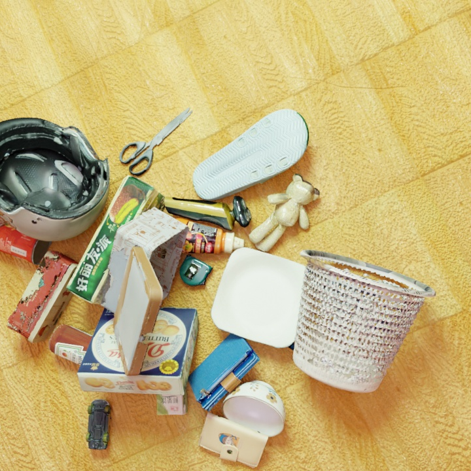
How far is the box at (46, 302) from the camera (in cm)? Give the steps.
Opposite edges: (68, 257), (22, 336)
Real size ≈ 17.5 cm
Apparent size = √((68 − 22)² + (336 − 257)²) = 91 px
Focal length ≈ 600 px
Depth = focal length × real size ÷ apparent size = 600 × 17.5 ÷ 91 = 115.4 cm
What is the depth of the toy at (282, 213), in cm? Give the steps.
Opposite edges: (251, 242), (317, 189)
Real size ≈ 15.7 cm
Apparent size = √((317 − 251)² + (242 − 189)²) = 85 px
Depth = focal length × real size ÷ apparent size = 600 × 15.7 ÷ 85 = 110.8 cm
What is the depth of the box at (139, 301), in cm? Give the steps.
Opposite edges: (173, 217), (125, 372)
Real size ≈ 27.7 cm
Apparent size = √((173 − 125)² + (372 − 217)²) = 162 px
Depth = focal length × real size ÷ apparent size = 600 × 27.7 ÷ 162 = 102.6 cm
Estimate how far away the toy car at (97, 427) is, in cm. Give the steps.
Opposite edges: (99, 399), (97, 449)
Real size ≈ 9.5 cm
Apparent size = √((99 − 97)² + (449 − 399)²) = 50 px
Depth = focal length × real size ÷ apparent size = 600 × 9.5 ÷ 50 = 114.0 cm
